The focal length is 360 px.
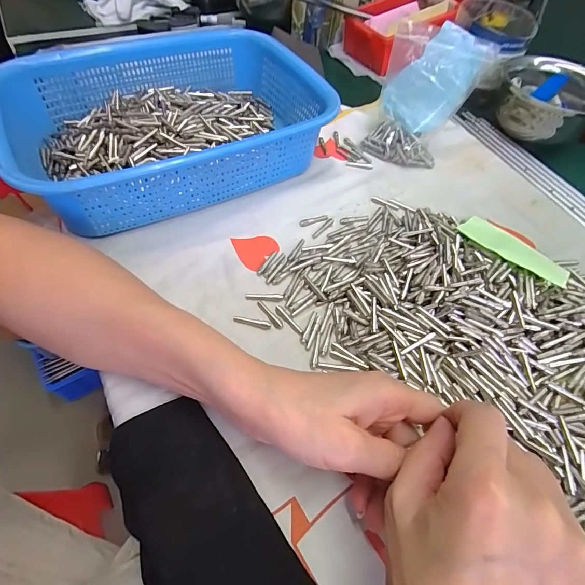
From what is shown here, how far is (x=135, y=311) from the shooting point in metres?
0.216

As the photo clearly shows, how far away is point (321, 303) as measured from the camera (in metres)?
0.288

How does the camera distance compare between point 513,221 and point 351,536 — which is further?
point 513,221

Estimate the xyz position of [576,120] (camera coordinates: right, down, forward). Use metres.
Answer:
(0.306, -0.185, 0.385)

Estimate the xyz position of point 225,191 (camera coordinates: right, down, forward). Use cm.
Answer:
(-6.3, -9.5, 33.6)

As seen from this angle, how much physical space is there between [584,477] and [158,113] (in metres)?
0.464

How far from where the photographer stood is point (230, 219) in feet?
1.100

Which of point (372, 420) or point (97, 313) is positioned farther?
point (97, 313)

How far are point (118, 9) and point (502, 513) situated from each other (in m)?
0.741

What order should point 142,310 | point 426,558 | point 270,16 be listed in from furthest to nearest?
1. point 270,16
2. point 142,310
3. point 426,558

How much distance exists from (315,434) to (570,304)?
24.3cm

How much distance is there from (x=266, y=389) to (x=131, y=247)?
0.197 metres

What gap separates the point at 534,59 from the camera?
1.389 ft

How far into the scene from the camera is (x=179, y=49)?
395mm

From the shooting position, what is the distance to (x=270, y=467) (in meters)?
0.219

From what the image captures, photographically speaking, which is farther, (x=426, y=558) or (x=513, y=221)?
(x=513, y=221)

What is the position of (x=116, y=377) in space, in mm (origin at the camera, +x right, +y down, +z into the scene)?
(-118, 57, 241)

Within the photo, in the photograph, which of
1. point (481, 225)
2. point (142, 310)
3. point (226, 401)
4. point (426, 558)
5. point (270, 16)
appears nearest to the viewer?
point (426, 558)

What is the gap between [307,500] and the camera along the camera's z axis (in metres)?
0.211

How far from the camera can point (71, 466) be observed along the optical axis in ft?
2.820

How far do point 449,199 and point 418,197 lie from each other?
0.034 m

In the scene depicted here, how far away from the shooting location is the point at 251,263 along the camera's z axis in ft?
1.008
